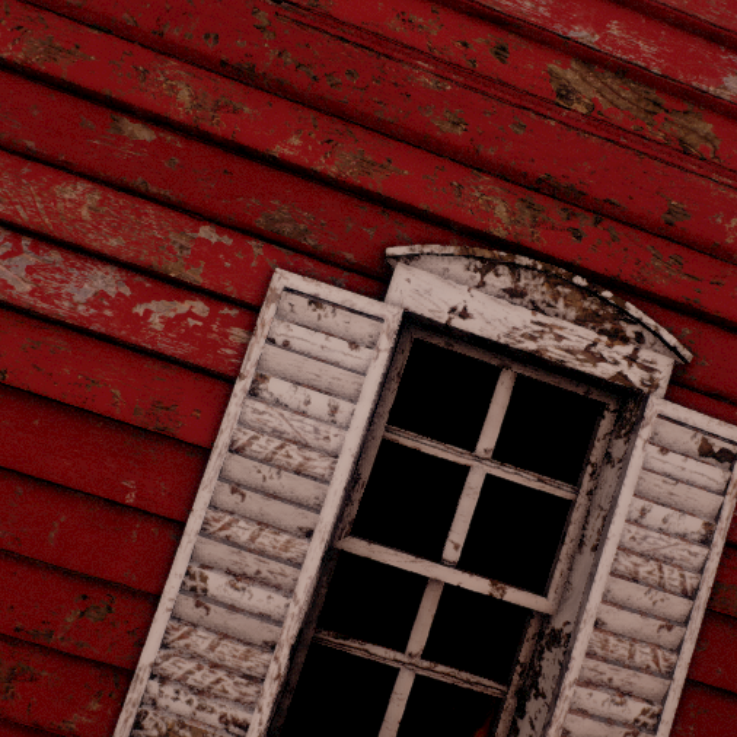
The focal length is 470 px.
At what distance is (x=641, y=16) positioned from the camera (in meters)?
1.50

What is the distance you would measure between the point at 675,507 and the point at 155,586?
1505 millimetres

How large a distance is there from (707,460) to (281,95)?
166cm

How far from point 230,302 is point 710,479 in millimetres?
1498

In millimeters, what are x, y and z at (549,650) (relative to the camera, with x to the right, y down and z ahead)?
(536, 833, 1322)

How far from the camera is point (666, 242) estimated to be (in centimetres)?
145

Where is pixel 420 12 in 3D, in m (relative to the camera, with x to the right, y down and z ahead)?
(0.16, -1.08, 1.46)

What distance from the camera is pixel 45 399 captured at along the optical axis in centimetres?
132

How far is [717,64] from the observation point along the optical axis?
1491 millimetres

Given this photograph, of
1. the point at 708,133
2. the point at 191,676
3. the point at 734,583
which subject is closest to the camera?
the point at 191,676

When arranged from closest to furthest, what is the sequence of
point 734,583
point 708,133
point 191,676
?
point 191,676 → point 734,583 → point 708,133

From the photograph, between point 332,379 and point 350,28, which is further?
point 350,28

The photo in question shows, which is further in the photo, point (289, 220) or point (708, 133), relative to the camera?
point (708, 133)

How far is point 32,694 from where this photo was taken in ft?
4.12

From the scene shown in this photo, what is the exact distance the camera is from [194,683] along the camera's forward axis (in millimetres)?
1229

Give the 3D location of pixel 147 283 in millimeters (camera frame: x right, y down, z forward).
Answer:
(-630, -240, 1363)

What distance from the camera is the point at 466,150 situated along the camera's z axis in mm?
1420

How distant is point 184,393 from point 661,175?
158 centimetres

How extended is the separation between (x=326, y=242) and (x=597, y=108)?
0.95 metres

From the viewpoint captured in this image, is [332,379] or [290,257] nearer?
[332,379]

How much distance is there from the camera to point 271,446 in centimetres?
128

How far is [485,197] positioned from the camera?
142 centimetres

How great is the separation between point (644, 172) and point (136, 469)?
1.75 m
